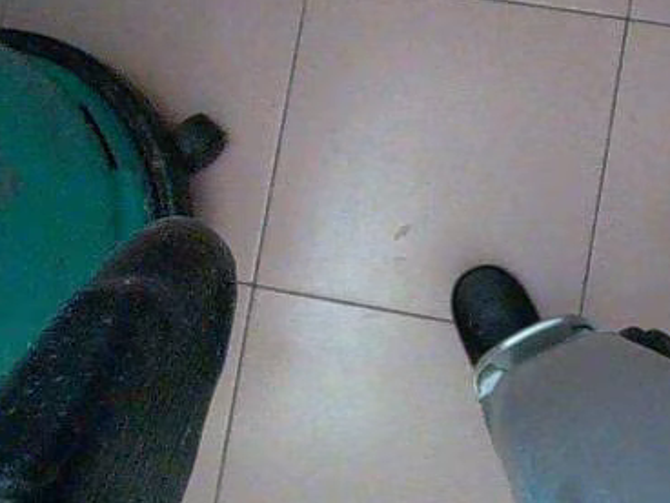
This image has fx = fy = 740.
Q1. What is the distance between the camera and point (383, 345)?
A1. about 65.4 cm

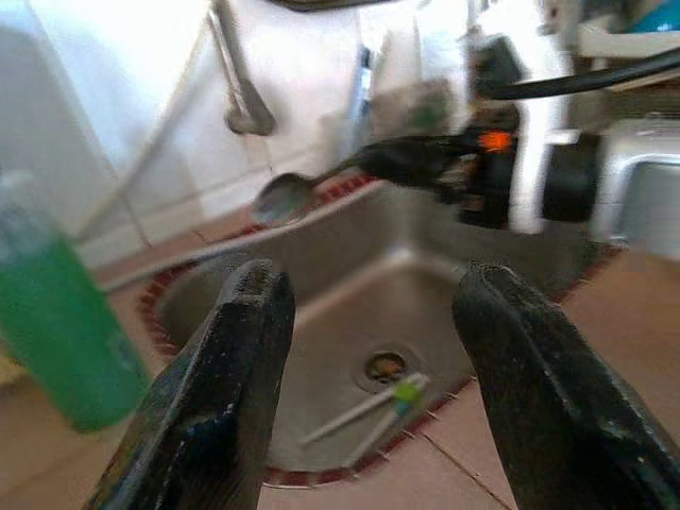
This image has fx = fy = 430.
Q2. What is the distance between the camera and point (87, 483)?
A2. about 25.9 cm

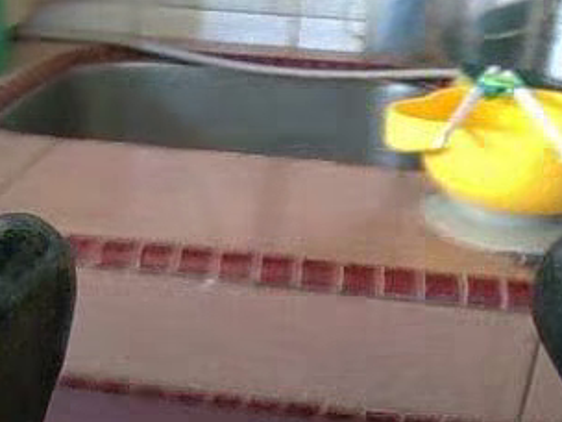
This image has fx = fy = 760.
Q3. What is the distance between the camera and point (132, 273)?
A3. about 35.4 cm

